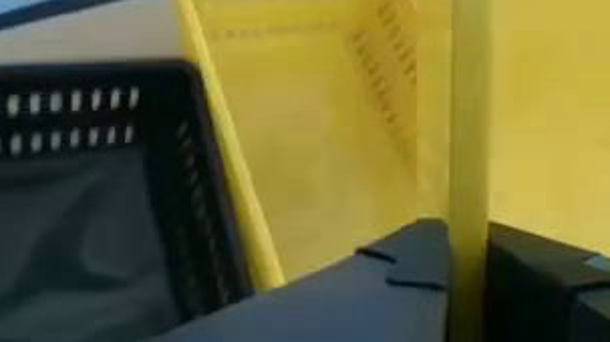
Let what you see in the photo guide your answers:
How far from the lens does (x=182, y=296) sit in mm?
277

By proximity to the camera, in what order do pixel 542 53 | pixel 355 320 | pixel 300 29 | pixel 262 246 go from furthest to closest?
pixel 300 29 → pixel 262 246 → pixel 542 53 → pixel 355 320

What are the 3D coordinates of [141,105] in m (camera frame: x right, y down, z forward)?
(-0.067, -0.028, 0.282)

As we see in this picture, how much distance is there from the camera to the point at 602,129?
178 millimetres

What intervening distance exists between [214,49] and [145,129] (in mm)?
55

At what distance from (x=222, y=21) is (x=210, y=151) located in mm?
86

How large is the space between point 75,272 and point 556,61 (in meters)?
0.20

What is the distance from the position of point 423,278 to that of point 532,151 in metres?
0.13

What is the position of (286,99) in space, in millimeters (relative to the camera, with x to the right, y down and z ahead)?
(-8, -36, 329)

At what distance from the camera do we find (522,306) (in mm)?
71

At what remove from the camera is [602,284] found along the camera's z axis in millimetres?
60

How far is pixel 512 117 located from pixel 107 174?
182 millimetres

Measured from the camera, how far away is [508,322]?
7.6cm

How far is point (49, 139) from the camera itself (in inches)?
11.01

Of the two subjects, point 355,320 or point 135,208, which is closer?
point 355,320

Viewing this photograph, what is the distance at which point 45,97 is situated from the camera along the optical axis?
261mm

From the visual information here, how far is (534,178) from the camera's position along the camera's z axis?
0.18m

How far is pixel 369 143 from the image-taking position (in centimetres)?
33.5

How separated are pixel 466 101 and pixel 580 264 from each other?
0.03 meters

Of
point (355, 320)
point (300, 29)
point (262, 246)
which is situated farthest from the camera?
point (300, 29)

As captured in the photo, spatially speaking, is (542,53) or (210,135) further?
(210,135)

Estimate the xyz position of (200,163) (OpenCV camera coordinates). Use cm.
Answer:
(-4.0, -0.3, 26.4)

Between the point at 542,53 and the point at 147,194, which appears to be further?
the point at 147,194
